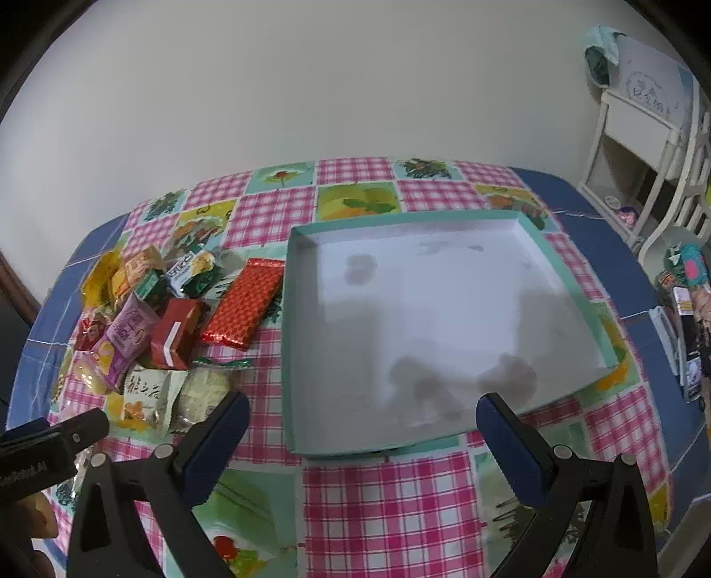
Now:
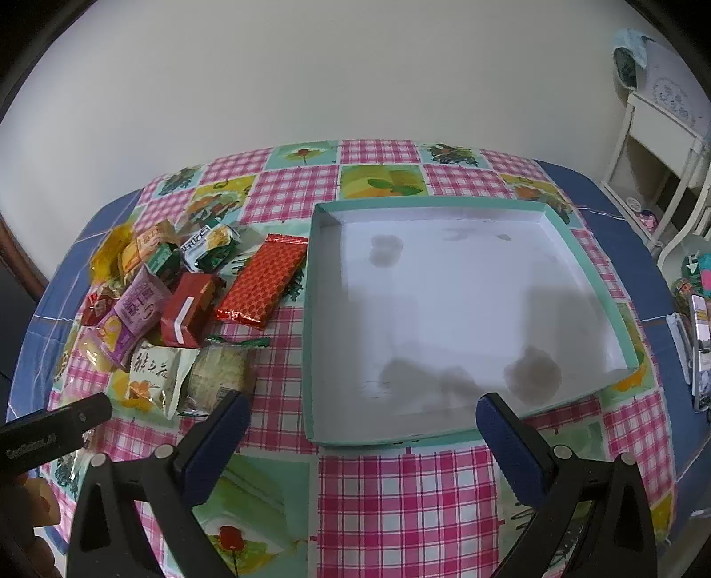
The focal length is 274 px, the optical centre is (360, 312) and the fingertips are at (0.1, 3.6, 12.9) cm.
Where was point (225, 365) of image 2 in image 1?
[212, 385]
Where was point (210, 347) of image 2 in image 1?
[198, 368]
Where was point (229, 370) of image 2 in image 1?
[216, 389]
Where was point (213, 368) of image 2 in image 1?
[201, 388]
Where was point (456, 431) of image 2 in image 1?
[433, 439]
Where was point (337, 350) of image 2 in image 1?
[316, 366]
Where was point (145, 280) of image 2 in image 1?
[134, 306]
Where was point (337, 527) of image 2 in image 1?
[323, 534]
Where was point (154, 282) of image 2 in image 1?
[143, 308]
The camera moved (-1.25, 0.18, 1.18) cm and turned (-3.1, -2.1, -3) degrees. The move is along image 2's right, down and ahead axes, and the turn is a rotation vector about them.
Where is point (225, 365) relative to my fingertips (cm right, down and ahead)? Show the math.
Match in image 1: (212, 385)
Lens distortion: too large to triangulate
Estimated depth ≈ 18.4 cm
Right of the camera ≈ -10.0 cm
Down from the camera ≈ 3.9 cm
From the fingertips = (right, down, depth) − fingertips = (-10.0, 3.9, 18.4) − (0.1, 3.6, 12.9) = (-10.1, 0.3, 5.5) cm
Between the fingers? no
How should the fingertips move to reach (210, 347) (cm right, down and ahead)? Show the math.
Match in image 1: (198, 368)
Lens distortion: too large to triangulate
Estimated depth ≈ 19.5 cm
Right of the camera ≈ -12.0 cm
Down from the camera ≈ 2.8 cm
From the fingertips = (right, down, depth) − fingertips = (-12.0, 2.8, 19.5) − (0.1, 3.6, 12.9) = (-12.1, -0.8, 6.6) cm
Between the fingers? no
